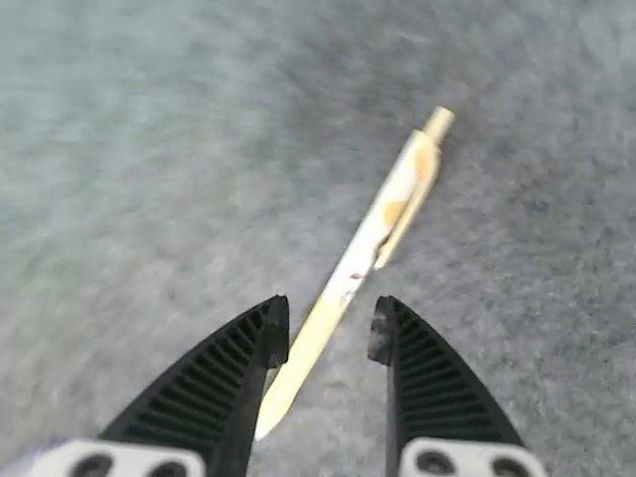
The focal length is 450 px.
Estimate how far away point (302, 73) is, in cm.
17.4
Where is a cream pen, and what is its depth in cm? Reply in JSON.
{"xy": [383, 233], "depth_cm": 17.5}
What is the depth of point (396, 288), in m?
0.177
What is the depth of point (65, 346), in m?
0.206
